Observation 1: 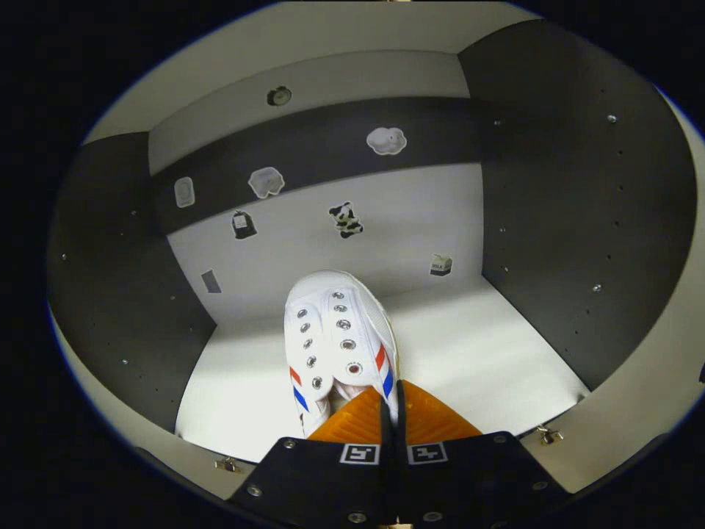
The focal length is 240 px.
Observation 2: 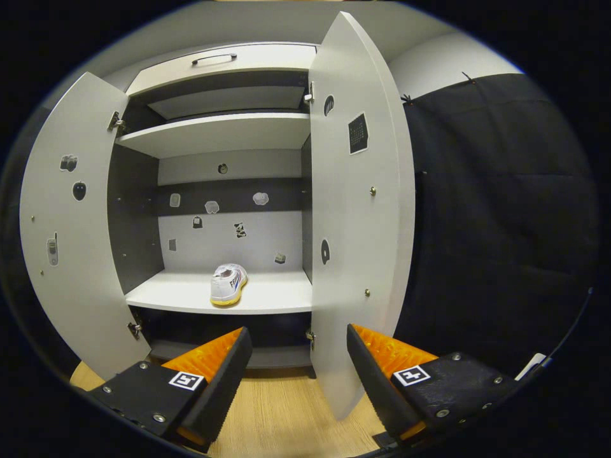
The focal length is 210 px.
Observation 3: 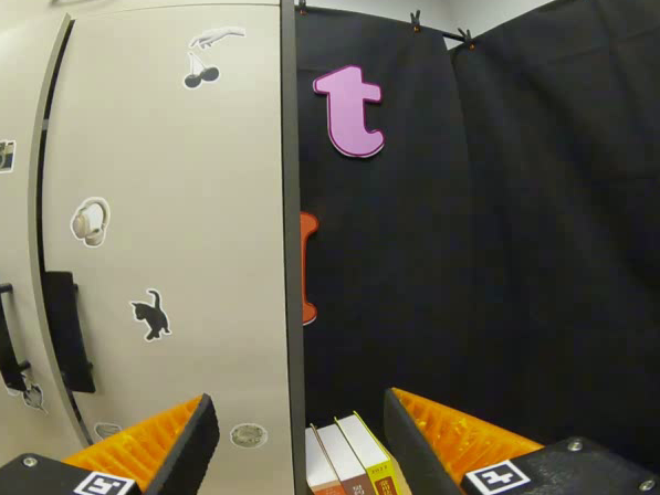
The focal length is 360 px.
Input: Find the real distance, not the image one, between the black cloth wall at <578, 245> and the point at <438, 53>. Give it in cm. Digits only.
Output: 78.1
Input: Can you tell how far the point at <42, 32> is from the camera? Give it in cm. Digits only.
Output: 22.4
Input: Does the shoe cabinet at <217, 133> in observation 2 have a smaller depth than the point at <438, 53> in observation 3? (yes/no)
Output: Yes.
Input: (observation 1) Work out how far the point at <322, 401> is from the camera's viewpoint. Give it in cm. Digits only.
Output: 11.3
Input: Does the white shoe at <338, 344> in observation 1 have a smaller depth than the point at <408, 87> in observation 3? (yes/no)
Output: Yes.
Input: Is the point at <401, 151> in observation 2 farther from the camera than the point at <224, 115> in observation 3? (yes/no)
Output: No.
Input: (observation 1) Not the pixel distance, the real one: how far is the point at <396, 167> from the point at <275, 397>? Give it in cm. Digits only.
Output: 36.5
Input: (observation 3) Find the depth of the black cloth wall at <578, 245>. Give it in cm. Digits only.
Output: 68.2
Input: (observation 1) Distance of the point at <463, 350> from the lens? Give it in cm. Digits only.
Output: 24.3
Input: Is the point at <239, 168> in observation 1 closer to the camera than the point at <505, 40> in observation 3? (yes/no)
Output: Yes.
